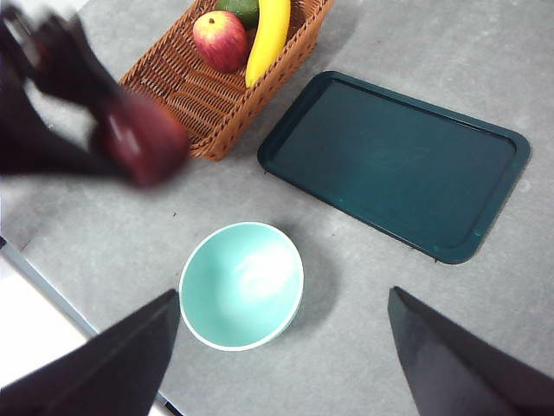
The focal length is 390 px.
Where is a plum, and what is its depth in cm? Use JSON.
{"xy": [142, 139], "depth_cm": 22.4}
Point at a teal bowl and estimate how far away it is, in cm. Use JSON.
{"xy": [241, 285], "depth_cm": 41.2}
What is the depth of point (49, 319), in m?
0.454
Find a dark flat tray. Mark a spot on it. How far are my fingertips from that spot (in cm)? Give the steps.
Where the fingertips would meet: at (287, 300), depth ≈ 12.3 cm
Dark flat tray: at (399, 165), depth ≈ 43.0 cm
Ahead = object depth - fingertip depth = 43.0 - 12.3 = 30.7 cm
Right of the fingertips ≈ 12.6 cm
Down from the fingertips ≈ -7.6 cm
Distance = √(ahead² + right² + down²) = √(30.7² + 12.6² + (-7.6)²) = 34.0 cm
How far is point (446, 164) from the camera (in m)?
0.417
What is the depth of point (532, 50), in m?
0.459
